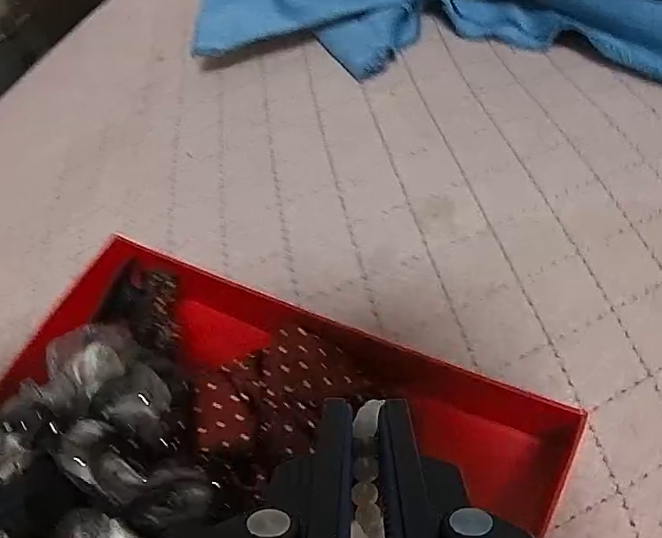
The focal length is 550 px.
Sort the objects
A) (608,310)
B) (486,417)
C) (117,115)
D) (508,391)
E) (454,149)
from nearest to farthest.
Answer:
(508,391)
(486,417)
(608,310)
(454,149)
(117,115)

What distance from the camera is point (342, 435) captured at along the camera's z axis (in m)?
0.105

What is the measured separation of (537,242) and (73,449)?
21.7 cm

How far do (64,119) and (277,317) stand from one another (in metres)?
0.355

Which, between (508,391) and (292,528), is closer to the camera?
(292,528)

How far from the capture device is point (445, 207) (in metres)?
0.278

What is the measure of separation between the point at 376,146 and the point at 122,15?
431mm

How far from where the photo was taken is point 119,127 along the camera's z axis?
40.9 cm

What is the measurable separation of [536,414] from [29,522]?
6.81 inches

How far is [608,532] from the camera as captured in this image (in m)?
0.165

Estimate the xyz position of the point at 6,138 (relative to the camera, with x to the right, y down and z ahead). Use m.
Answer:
(-0.331, -0.132, 0.473)

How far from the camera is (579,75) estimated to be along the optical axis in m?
0.321

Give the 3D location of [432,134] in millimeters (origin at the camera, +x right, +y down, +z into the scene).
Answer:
(60, -80, 314)

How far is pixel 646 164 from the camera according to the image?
262 mm

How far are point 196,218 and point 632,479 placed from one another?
0.868ft

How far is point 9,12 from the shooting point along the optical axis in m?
0.797

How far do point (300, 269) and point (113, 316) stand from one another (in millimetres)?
95

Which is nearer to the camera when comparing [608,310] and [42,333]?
[608,310]

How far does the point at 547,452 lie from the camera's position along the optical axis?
0.611 feet

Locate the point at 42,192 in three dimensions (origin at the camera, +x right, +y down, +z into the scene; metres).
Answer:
(-0.229, -0.061, 0.387)

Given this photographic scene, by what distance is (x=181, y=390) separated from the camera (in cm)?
18.2

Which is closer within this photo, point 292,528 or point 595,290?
point 292,528

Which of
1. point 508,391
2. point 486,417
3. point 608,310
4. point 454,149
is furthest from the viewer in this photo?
point 454,149
